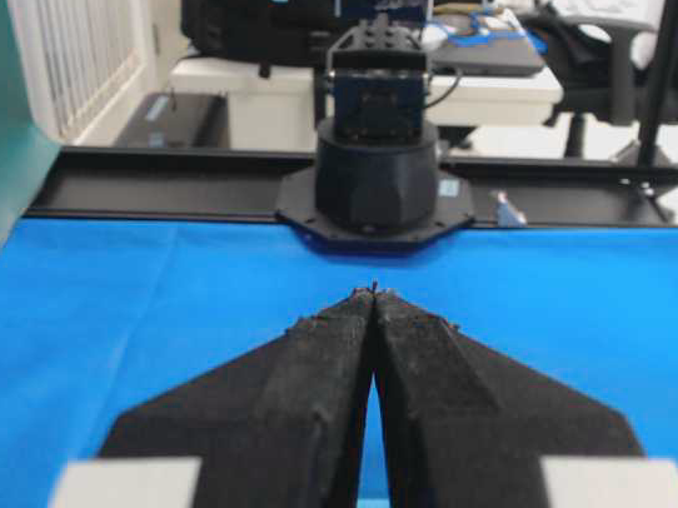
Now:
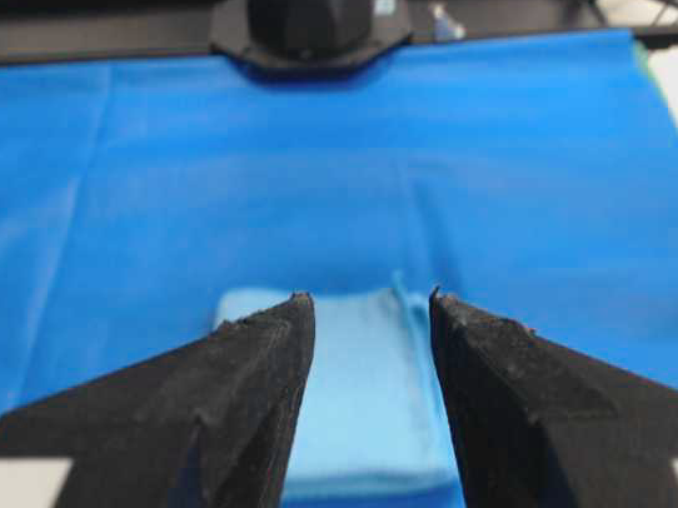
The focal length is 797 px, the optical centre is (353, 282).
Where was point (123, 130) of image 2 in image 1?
[181, 287]
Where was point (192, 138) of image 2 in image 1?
[248, 300]
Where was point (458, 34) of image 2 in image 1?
[520, 220]
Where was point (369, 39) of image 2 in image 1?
[431, 219]
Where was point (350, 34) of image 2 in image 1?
[413, 213]
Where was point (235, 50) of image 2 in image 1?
[300, 220]
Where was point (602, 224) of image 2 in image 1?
[669, 421]
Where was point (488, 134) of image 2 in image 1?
[548, 319]
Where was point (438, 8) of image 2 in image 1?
[500, 195]
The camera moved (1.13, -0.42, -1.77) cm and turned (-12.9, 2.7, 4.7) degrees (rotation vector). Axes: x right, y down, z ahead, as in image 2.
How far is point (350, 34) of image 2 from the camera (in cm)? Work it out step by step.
Same point in image 1: (413, 213)
Lens distortion: small
Corrected for the turn = (413, 213) rotated by (12.9, -2.7, -4.7) degrees = (363, 22)
Parallax in x = 363 - 350 = 13 px
Pixels from centre = 363 - 353 = 10 px
Depth = (focal length × move right - pixels from centre × move ahead) / parallax = (797 × 1.13 - 10 × (-1.77)) / 13 = (900.61 - (-17.7)) / 13 = 918.31 / 13 = 70.6 cm
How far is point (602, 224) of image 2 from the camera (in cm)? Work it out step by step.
Same point in image 1: (669, 421)
Lens distortion: small
Corrected for the turn = (669, 421) rotated by (12.9, -2.7, -4.7) degrees = (626, 215)
Parallax in x = 626 - 602 = 24 px
Pixels from centre = 626 - 353 = 273 px
Depth = (focal length × move right - pixels from centre × move ahead) / parallax = (797 × 1.13 - 273 × (-1.77)) / 24 = (900.61 - (-483.21)) / 24 = 1383.82 / 24 = 57.7 cm
